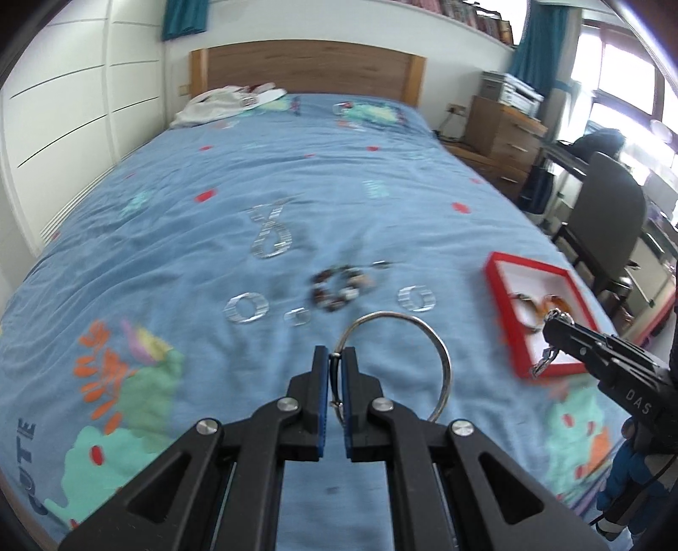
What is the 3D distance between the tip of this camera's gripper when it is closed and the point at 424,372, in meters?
0.15

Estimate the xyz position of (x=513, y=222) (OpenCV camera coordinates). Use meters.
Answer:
(0.444, -0.157, 0.525)

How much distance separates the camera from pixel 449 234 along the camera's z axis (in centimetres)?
42.9

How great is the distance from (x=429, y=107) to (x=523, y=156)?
772 millimetres

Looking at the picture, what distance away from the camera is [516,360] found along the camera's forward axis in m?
0.26

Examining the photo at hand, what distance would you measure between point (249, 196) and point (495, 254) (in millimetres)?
435

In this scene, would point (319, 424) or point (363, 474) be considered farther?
point (363, 474)

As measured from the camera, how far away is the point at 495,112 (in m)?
1.21

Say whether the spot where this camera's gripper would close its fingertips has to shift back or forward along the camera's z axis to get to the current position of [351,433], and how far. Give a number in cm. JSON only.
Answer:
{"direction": "back", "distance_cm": 6.3}

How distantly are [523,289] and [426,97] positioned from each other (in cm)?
174.2

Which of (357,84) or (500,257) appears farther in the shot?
(357,84)

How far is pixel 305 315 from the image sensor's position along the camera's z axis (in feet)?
0.94

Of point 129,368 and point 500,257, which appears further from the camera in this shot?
point 500,257

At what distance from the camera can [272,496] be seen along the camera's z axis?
1.60 inches

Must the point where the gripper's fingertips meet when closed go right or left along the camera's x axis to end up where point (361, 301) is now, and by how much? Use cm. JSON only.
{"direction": "right", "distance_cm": 3.0}

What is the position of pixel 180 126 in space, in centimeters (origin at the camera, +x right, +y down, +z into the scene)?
(-77.6, -79.4, 94.9)

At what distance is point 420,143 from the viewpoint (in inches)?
38.25

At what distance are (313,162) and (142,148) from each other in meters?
0.82

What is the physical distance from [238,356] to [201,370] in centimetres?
4.3

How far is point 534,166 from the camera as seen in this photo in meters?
1.22

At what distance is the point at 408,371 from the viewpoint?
24.5 centimetres

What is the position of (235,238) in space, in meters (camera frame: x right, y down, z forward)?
(-0.146, -0.068, 0.356)

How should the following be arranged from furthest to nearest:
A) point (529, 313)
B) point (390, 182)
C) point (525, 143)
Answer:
point (525, 143) → point (390, 182) → point (529, 313)

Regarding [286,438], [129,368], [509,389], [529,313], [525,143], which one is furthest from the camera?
[525,143]

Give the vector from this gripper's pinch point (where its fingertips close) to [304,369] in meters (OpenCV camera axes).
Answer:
(-0.030, 0.048, 0.113)

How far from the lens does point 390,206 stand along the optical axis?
1.555 ft

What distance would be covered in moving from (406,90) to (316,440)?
1.92 metres
